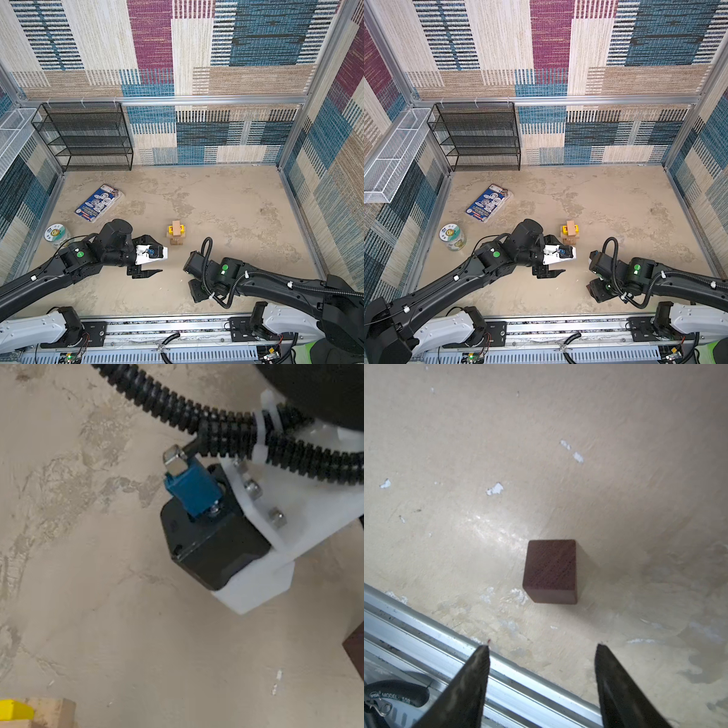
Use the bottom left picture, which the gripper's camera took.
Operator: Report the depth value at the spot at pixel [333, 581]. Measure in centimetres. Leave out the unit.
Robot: 30.6
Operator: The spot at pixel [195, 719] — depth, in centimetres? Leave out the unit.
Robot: 29.7
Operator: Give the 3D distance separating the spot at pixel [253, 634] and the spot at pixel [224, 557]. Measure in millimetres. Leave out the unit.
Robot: 152
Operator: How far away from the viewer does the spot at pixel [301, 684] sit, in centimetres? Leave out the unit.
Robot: 28.2
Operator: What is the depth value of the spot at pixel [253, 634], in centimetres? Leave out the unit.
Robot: 31.0
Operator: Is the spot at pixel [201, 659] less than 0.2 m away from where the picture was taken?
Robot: no
